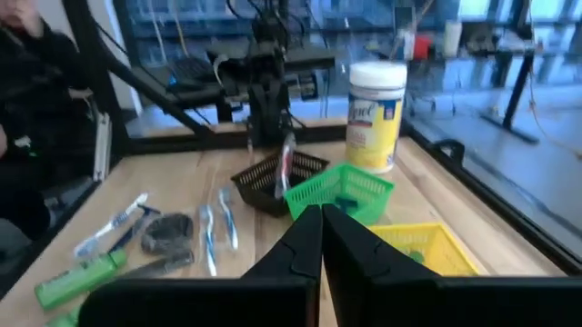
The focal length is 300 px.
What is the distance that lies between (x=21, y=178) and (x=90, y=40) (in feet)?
1.476

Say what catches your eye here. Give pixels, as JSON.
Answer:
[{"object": "clear-wrapped stick", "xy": [285, 168]}]

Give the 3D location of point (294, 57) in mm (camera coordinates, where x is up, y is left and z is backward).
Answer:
(200, 5, -547)

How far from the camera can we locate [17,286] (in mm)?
398

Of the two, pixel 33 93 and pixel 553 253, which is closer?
pixel 553 253

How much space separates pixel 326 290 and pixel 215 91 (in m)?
0.898

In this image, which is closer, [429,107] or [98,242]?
[98,242]

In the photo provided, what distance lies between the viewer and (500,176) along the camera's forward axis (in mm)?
2362

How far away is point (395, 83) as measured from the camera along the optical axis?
0.558 m

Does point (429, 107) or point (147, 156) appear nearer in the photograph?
point (147, 156)

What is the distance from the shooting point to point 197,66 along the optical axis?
1274mm

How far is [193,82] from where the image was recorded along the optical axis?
42.43 inches

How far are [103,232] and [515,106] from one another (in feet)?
12.541

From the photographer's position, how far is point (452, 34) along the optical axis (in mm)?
2474

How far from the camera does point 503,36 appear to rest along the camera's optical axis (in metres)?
2.839

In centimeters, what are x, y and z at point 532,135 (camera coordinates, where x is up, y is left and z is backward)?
(29.8, -242.0, -298.8)

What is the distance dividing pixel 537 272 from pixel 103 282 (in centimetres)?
60.0

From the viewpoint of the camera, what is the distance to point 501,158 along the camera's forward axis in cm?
263.0
